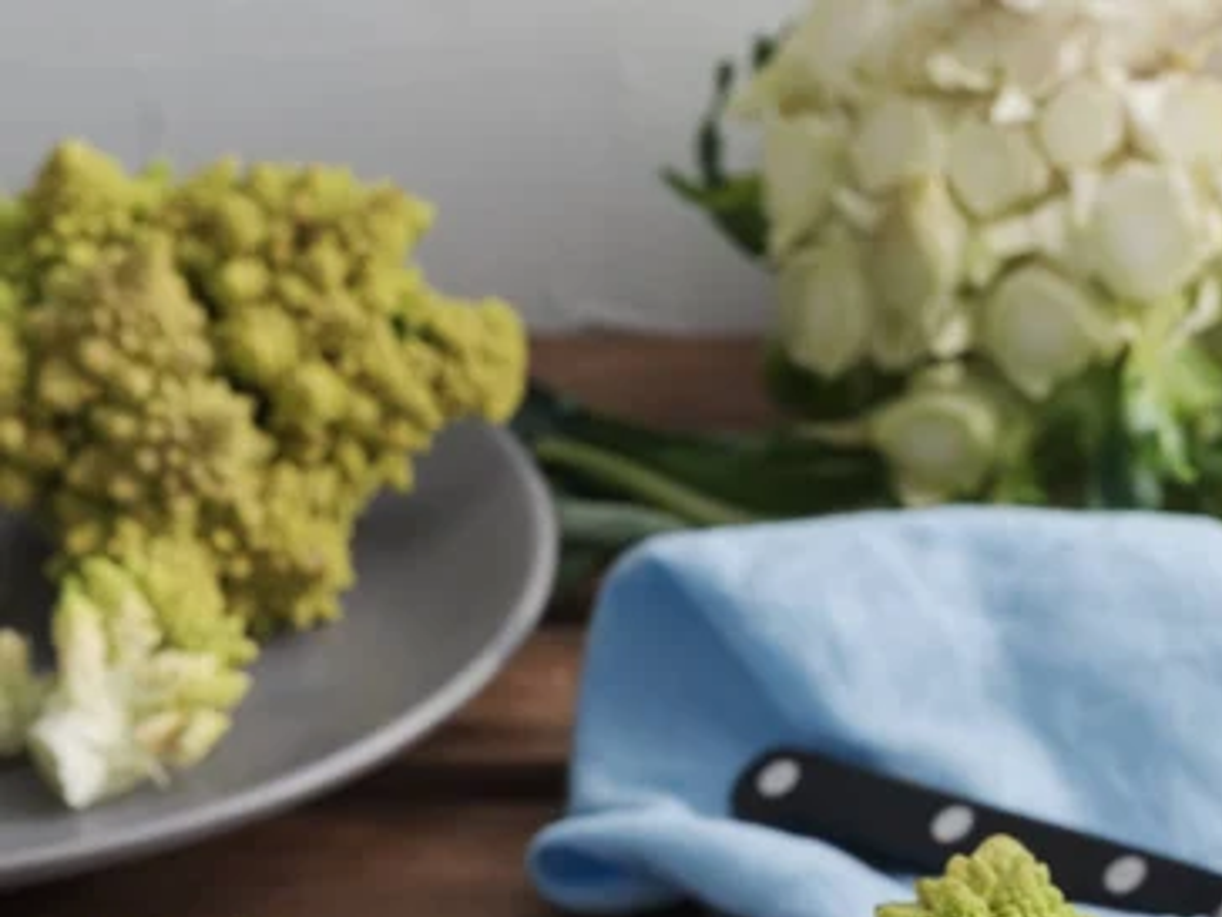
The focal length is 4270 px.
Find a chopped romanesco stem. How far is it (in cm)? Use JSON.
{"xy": [125, 693], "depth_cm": 87.2}
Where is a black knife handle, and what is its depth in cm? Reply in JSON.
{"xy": [955, 831], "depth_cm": 84.9}
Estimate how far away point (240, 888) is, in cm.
87.8
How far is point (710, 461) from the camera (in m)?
1.012
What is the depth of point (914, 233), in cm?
94.4
